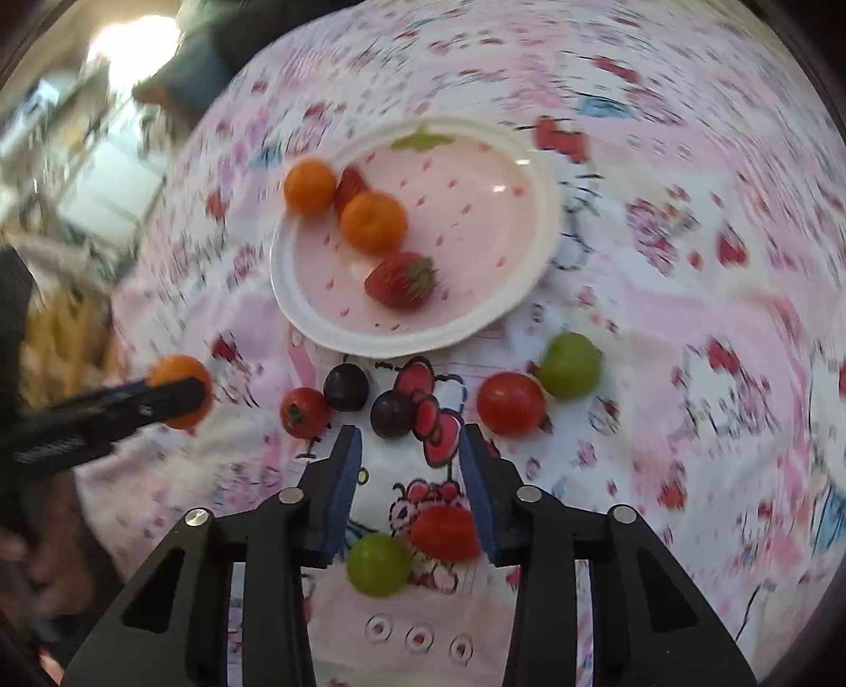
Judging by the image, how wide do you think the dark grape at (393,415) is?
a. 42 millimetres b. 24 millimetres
b
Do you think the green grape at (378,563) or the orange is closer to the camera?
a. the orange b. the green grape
b
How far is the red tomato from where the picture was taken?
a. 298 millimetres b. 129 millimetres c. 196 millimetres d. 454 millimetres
b
